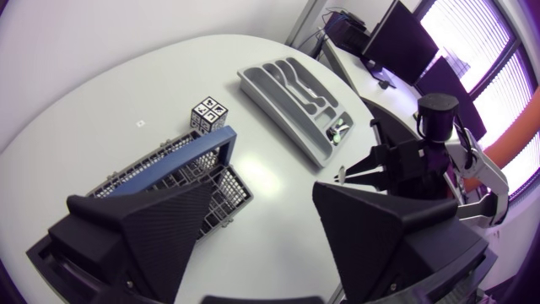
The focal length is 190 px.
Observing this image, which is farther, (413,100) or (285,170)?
(413,100)

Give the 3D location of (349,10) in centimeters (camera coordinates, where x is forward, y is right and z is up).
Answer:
(154.2, 93.0, 134.8)

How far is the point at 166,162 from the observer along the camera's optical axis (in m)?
0.158

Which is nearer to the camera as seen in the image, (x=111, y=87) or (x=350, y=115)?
(x=111, y=87)

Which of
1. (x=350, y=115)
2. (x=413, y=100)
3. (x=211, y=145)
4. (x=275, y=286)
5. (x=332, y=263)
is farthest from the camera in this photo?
(x=413, y=100)

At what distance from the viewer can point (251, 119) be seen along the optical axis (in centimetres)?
51.2

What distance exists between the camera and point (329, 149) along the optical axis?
523 mm

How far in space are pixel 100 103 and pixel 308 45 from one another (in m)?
1.470

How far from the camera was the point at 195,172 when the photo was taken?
262 mm

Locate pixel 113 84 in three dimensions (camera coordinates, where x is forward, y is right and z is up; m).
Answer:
(0.411, -0.426, 0.154)

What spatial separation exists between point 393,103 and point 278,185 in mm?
1060

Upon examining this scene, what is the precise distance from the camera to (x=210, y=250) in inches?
12.01

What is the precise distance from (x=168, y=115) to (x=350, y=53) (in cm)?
127.6

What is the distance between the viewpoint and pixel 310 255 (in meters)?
0.360

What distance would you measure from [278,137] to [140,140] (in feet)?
1.137

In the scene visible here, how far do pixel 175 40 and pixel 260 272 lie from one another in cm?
76.7

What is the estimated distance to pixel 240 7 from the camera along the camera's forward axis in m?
0.703

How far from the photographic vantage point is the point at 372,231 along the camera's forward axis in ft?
0.170

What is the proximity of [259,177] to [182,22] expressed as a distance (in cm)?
59.6

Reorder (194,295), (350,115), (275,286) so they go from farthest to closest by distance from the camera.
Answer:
(350,115)
(275,286)
(194,295)

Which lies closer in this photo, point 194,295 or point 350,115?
point 194,295

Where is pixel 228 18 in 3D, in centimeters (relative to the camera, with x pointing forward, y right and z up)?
(71.4, -14.8, 52.5)

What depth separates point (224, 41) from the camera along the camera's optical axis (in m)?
0.689
